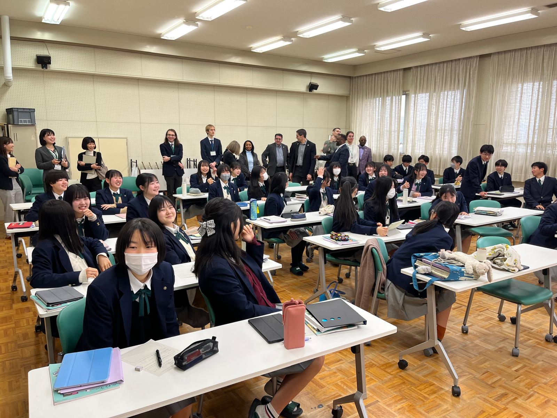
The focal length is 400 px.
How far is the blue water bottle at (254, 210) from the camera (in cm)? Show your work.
Edge pixels: (253, 198), (253, 220)
Actual size ~ 25.8 cm
Size in the image = 220 - 198 = 22 px
Distance = focal length * actual size / size in the image = 400 * 25.8 / 22 = 469.1 cm
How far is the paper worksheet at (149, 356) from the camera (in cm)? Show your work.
Edge pixels: (129, 349), (173, 368)
Actual size ~ 20.8 cm
Size in the image = sqrt((173 - 129)**2 + (368 - 349)**2) = 48 px
Distance = focal length * actual size / size in the image = 400 * 20.8 / 48 = 173.3 cm
